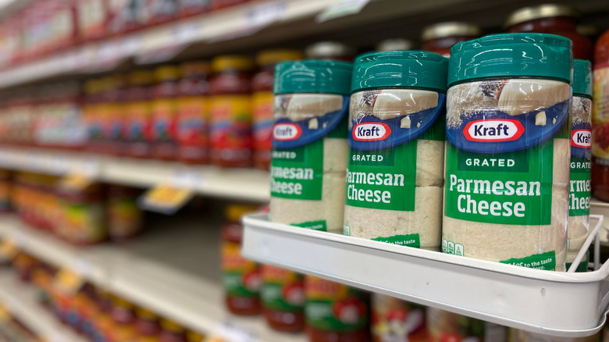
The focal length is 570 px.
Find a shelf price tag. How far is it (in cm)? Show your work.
Location: (165, 198)
Edges: (138, 203), (194, 194)
Size in pixels = √((194 − 138)² + (203 − 194)²) = 57 px
True size ≈ 8.0 cm
Depth = focal length × true size ÷ size in pixels = 570 × 8.0 ÷ 57 = 80.0 cm
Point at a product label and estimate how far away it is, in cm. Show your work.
Location: (503, 150)
Edges: (485, 222), (522, 80)
Size in pixels = √((522 − 485)² + (222 − 80)²) = 147 px
True size ≈ 8.5 cm
Depth = focal length × true size ÷ size in pixels = 570 × 8.5 ÷ 147 = 33.0 cm
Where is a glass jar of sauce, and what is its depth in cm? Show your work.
Location: (265, 101)
Edges: (256, 167), (273, 50)
Size in pixels = √((273 − 256)² + (167 − 50)²) = 118 px
True size ≈ 15.4 cm
Depth = focal length × true size ÷ size in pixels = 570 × 15.4 ÷ 118 = 74.4 cm
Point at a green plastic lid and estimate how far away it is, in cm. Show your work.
Location: (511, 58)
Edges: (448, 62), (571, 55)
Size in pixels = √((571 − 448)² + (62 − 55)²) = 123 px
True size ≈ 7.1 cm
Depth = focal length × true size ÷ size in pixels = 570 × 7.1 ÷ 123 = 32.9 cm
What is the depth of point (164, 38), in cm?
87.7
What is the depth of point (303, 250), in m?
0.421
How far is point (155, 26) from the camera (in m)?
0.910
